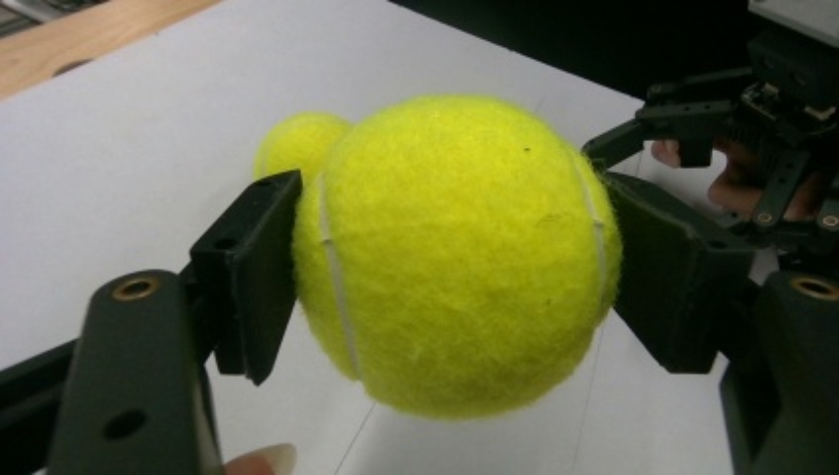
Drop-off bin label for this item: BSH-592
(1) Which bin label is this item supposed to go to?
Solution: It should go to the bin labelled BSH-592.
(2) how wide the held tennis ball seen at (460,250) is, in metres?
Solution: 0.067 m.
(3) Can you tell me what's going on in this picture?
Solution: A gripper is holding a tennis ball above a pale surface, with another yellow ball behind it and a second gripper-like device off to the right.
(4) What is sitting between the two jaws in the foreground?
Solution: A tennis ball
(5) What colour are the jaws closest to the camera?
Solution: The jaws are black.
